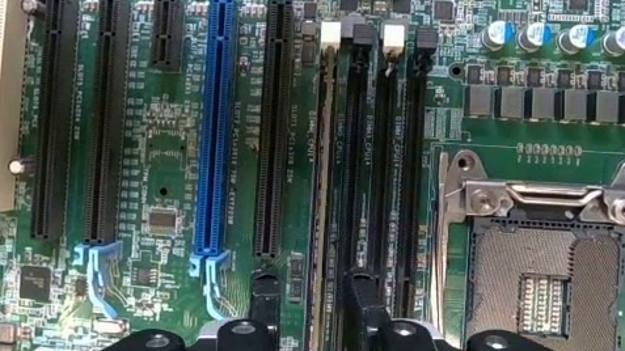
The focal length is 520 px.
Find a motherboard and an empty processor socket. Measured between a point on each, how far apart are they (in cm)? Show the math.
Motherboard: at (155, 189), depth ~ 19.1 cm
Empty processor socket: at (547, 280), depth ~ 17.6 cm
Difference across the image ~ 14.1 cm
Depth difference = 19.1 - 17.6 = 1.5 cm
Distance = sqrt(difference across the image**2 + depth difference**2) = sqrt(14.1**2 + 1.5**2) = 14.2 cm
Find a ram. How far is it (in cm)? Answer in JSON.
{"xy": [319, 216], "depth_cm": 18.2}
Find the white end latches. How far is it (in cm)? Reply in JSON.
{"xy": [329, 34], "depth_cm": 16.8}
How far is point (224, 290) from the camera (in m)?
0.187
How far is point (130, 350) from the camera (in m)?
0.097
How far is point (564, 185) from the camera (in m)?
0.176
